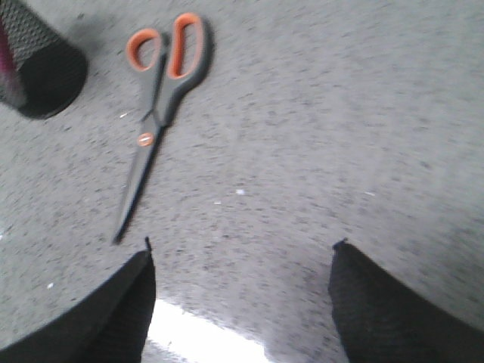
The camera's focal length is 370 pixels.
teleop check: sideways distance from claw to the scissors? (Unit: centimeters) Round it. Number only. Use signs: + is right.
-6
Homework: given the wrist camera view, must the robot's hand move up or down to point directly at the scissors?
up
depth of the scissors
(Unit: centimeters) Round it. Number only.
29
